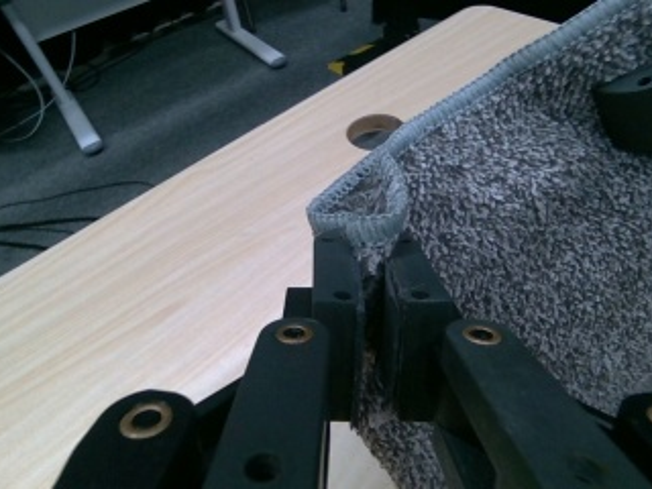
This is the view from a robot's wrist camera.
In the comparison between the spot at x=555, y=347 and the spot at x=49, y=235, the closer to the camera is the spot at x=555, y=347.
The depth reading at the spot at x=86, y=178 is 143.8 centimeters.
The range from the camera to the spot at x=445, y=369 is 6.8 centimeters.
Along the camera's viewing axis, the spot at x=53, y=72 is 163.6 centimeters out.
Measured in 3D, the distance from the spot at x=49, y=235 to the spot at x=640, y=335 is 147.3 centimeters.
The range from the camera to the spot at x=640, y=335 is 11.2 centimeters.
